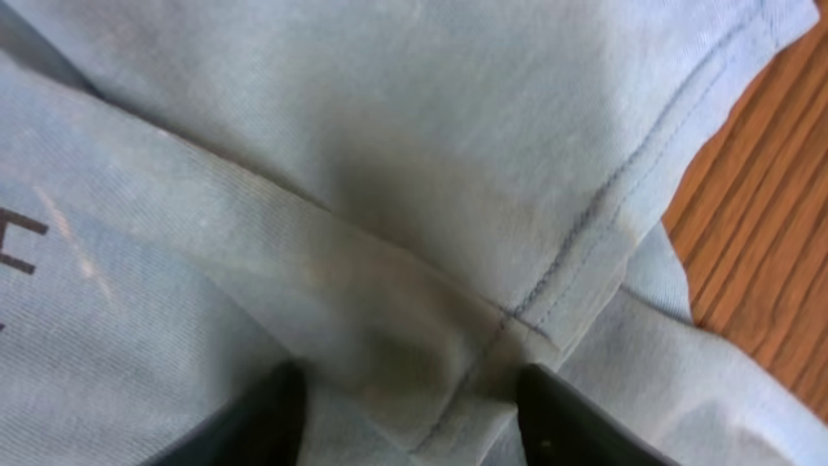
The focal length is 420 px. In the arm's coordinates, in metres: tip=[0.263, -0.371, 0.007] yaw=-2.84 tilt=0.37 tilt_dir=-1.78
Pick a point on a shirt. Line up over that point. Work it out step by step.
Shirt: at (390, 194)
Spot straight below the gripper: (406, 377)
Offset right in the image ≈ -0.003 m
Offset up in the image ≈ 0.043 m
Image right, in the arm's axes = (cos(yaw), sin(yaw)) = (cos(-2.84), sin(-2.84)) = (-0.955, -0.297)
Image up, in the arm's axes = (-sin(yaw), cos(yaw)) = (0.297, -0.955)
Move = offset right × image right + offset up × image up = -0.003 × (-0.955, -0.297) + 0.043 × (0.297, -0.955) = (0.016, -0.040) m
New position = tip + move = (0.263, -0.371) + (0.016, -0.040) = (0.279, -0.411) m
Length of the move = √(0.016² + (-0.040)²) = 0.043 m
Lined up before moving (within 0.02 m)? 0.043 ≥ 0.02, so no
